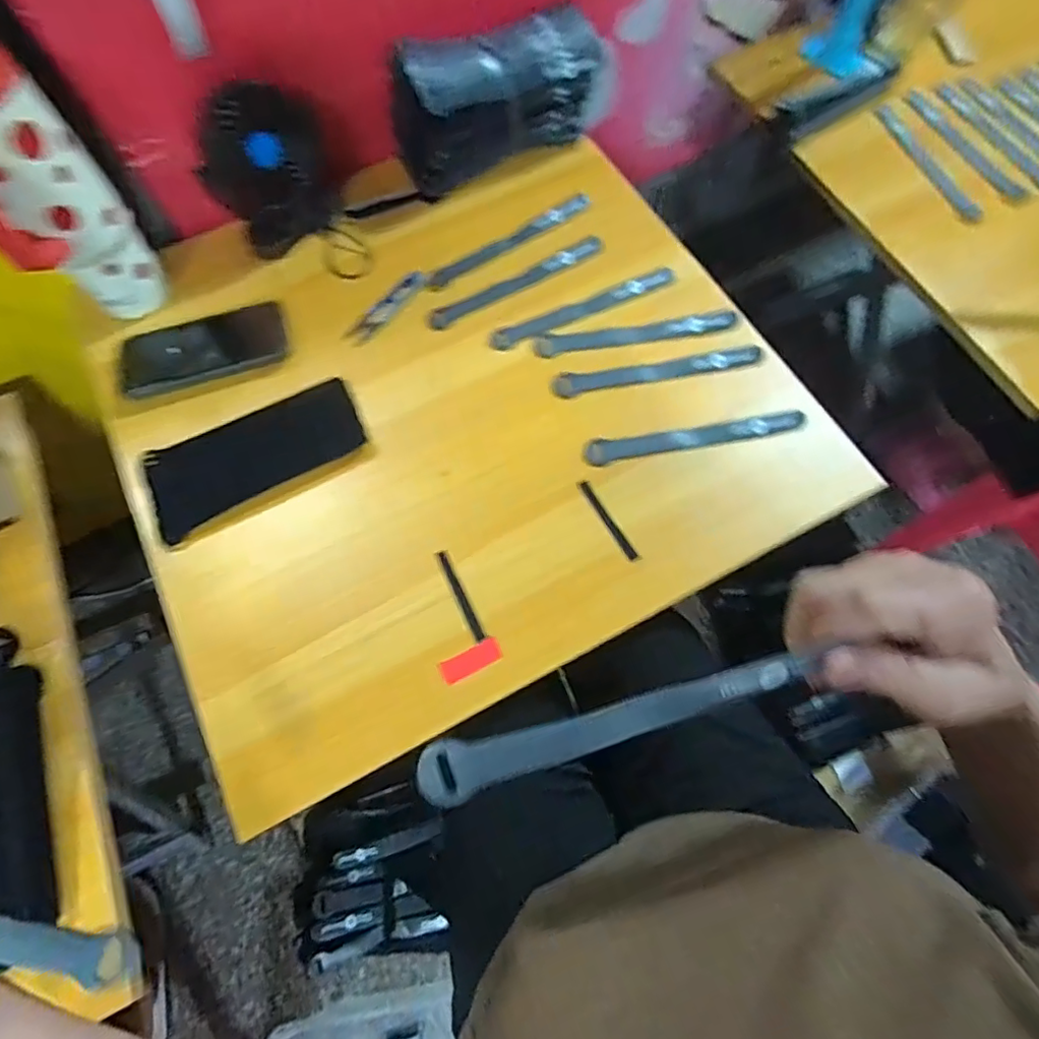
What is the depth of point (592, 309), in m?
0.581
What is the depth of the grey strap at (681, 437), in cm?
51.9
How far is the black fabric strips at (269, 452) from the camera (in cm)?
52.9
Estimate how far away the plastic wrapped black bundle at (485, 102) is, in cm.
61.4
